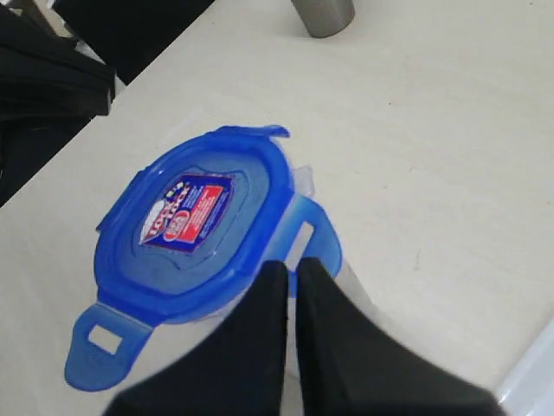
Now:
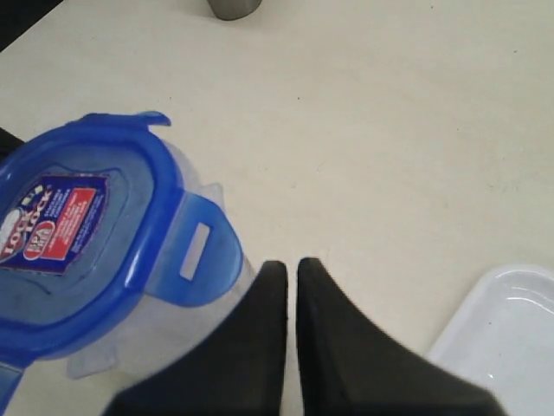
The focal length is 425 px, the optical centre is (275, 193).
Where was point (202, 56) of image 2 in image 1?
[298, 72]
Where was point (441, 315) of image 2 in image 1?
[540, 315]
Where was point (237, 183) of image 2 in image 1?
[329, 186]
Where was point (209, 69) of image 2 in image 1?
[304, 84]
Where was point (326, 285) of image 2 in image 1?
on the gripper
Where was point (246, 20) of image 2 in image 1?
[339, 35]
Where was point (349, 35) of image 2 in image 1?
[442, 40]
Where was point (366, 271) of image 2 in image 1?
[459, 269]
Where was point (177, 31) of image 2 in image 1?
[275, 52]
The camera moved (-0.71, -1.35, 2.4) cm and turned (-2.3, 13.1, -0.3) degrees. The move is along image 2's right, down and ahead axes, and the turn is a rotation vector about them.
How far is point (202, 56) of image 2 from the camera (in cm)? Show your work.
In image 1: (298, 72)
Lens distortion: small
With the camera's turn undone = (298, 72) rotated by (2.3, -13.1, 0.3) degrees = (200, 51)
Disparity in y = 51 - 56 = -5 px, too small to triangulate
Estimated depth ≈ 48.1 cm
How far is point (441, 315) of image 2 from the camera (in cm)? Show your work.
In image 1: (540, 315)
Lens distortion: small
With the camera's turn undone = (540, 315) rotated by (2.3, -13.1, 0.3) degrees = (418, 286)
Disparity in y = 286 - 315 = -29 px
Pixels from centre = 286 - 193 = 93 px
Depth = (focal length × move down - pixels from centre × move ahead) / disparity = (425 × (-1.35) - 93 × 2.4) / (-29) = (-573.75 - 223.2) / (-29) = -796.95 / (-29) = 27.5 cm
